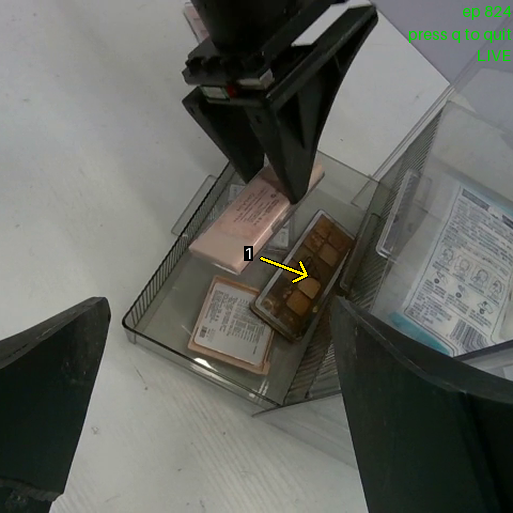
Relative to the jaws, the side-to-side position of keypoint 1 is 2.7 in to the right.
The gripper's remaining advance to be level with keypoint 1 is 5.9 in.
